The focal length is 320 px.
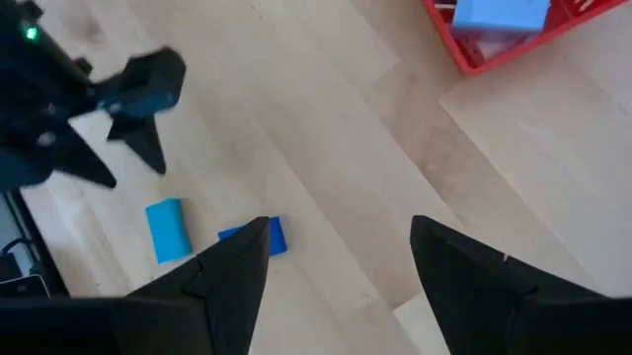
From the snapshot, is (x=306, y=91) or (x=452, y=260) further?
(x=306, y=91)

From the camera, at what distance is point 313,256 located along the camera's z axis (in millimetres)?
304

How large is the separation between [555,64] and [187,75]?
0.35m

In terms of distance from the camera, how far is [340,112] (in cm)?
30.0

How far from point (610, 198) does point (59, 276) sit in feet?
1.89

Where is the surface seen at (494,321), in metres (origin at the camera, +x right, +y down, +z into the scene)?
(0.037, 0.030, 0.066)

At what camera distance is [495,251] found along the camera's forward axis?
77 millimetres

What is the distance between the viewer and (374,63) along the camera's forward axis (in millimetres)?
291

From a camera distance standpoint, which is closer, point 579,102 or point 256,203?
point 579,102

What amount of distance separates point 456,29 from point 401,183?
4.99 inches

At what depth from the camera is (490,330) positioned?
67mm

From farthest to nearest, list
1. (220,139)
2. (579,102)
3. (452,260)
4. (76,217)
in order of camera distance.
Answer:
(76,217)
(220,139)
(579,102)
(452,260)

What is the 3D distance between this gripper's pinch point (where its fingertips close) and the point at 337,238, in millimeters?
192

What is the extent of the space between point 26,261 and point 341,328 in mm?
396

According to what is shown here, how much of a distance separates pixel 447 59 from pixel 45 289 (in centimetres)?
51.0

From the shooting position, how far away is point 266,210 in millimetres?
319

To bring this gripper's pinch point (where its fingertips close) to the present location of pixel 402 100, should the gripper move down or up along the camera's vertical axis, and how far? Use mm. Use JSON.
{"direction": "up", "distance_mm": 86}

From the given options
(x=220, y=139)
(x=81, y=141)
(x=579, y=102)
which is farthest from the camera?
(x=220, y=139)

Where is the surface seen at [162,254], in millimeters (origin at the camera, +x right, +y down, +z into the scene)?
(-161, 83, 336)

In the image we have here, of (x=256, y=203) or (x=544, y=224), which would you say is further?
(x=256, y=203)

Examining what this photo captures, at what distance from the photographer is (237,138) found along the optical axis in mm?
331

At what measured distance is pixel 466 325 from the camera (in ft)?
0.25

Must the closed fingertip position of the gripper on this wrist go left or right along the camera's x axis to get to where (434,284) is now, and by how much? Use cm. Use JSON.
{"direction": "right", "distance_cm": 2.3}

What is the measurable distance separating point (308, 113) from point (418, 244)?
0.744ft

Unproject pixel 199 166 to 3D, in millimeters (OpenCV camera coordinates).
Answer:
(-124, -11, 344)

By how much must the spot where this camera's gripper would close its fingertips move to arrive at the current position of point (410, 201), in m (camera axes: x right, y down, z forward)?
(0.072, 0.003, 0.170)

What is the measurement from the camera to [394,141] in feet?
0.93
